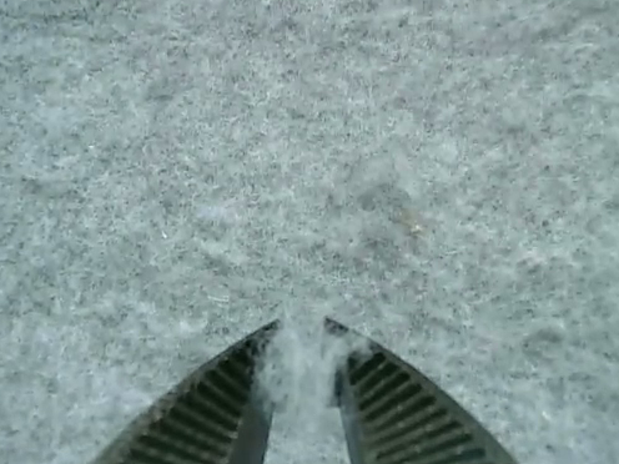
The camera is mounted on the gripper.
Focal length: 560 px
point (370, 1) range from camera - 18.2cm
point (468, 294) or point (112, 51) in front - Point (468, 294)
3D distance between point (373, 77) and point (534, 126) - 5.0cm
3D dist point (370, 1) to point (112, 51) - 8.5cm
point (211, 412) vs point (414, 92) closest - Point (211, 412)
depth at point (373, 77) - 17.4cm
camera-to-point (534, 126) distance - 16.3cm
